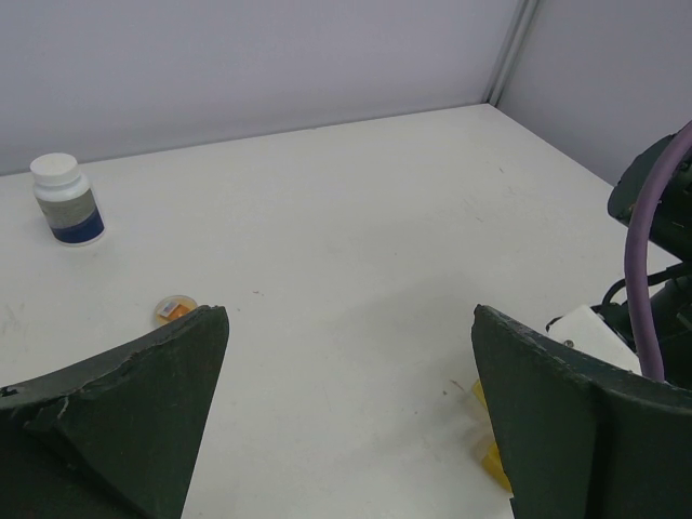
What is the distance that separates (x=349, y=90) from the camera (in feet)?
2.295

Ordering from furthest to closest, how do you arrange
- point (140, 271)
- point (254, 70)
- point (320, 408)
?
point (254, 70) → point (140, 271) → point (320, 408)

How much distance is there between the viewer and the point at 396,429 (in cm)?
35.3

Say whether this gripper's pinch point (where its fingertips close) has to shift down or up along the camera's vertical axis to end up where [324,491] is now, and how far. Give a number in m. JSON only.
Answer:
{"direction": "down", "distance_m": 0.151}

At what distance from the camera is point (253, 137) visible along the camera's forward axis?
63.3cm

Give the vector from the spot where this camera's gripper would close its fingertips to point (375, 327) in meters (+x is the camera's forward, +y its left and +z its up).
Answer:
(0.275, -0.029, -0.045)

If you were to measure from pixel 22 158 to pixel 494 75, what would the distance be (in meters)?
0.813

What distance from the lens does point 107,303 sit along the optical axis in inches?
15.79

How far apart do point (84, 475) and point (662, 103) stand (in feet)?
2.691

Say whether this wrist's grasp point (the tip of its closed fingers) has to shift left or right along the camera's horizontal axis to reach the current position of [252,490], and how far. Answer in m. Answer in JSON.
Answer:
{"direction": "left", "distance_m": 0.069}

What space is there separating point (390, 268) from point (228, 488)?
0.904 feet

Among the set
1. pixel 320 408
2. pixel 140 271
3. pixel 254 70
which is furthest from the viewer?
pixel 254 70

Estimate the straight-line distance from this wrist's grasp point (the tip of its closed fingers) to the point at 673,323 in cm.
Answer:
22.2

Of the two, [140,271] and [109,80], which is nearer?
[140,271]

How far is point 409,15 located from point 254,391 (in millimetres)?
610

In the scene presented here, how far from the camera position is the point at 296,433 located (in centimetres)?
34.0

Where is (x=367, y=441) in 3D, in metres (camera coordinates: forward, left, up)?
(0.343, -0.017, -0.144)

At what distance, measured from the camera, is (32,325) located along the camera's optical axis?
37.3cm

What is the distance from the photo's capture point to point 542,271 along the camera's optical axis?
517 millimetres

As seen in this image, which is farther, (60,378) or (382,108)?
(382,108)

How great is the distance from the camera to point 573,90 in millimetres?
743

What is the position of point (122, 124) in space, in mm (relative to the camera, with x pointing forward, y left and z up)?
(557, 296, 184)

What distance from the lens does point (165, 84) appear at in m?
0.551

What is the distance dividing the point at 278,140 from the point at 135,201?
0.770ft

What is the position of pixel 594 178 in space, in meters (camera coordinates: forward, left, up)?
(0.695, -0.410, 0.140)

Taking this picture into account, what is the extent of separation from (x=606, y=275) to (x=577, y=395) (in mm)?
532

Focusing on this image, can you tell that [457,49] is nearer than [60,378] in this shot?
No
